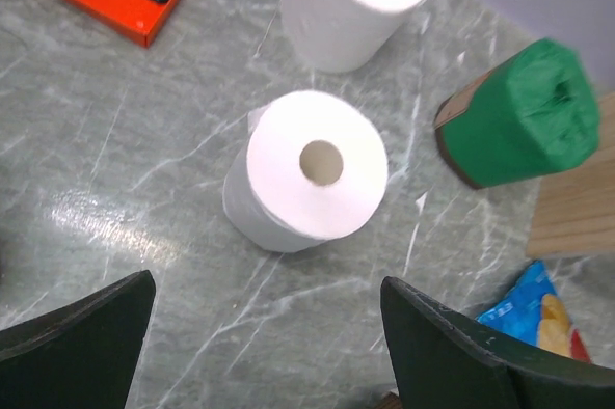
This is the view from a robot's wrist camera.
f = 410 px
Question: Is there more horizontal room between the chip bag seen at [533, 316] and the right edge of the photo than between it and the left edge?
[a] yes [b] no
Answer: [b] no

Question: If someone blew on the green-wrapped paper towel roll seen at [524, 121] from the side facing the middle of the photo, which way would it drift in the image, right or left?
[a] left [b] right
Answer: [b] right

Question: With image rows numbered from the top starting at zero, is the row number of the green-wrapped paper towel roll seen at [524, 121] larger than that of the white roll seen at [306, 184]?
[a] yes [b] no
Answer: [b] no

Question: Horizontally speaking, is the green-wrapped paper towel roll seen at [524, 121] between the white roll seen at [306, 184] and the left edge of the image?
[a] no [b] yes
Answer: [a] no

